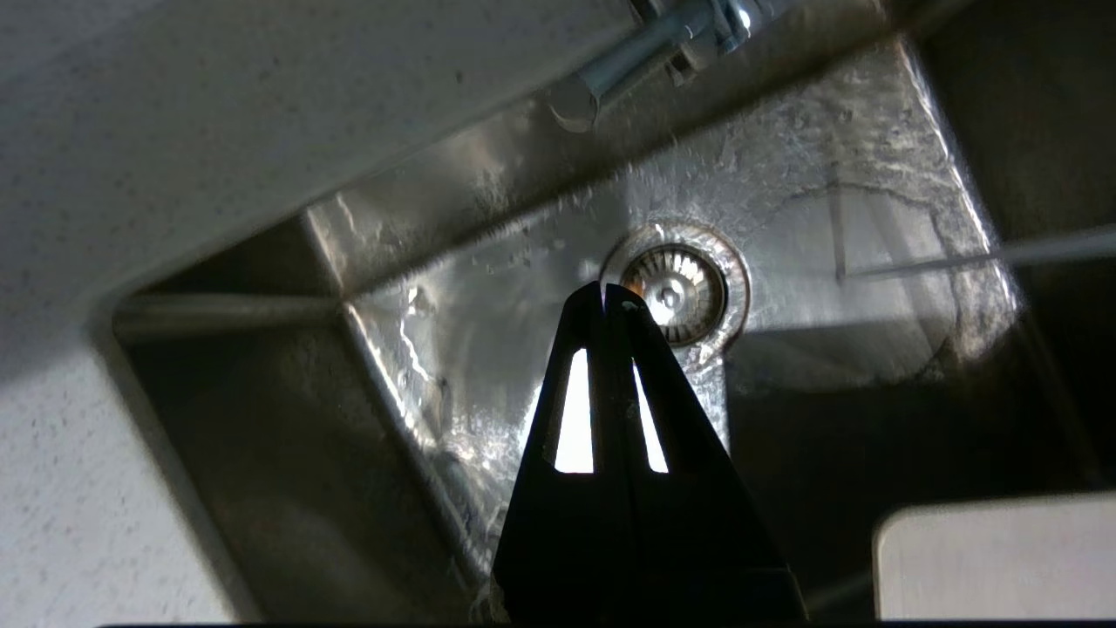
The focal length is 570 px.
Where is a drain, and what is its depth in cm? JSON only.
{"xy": [672, 262], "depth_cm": 42.5}
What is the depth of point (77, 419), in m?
0.223
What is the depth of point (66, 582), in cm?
22.8
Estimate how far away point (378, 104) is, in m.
0.201
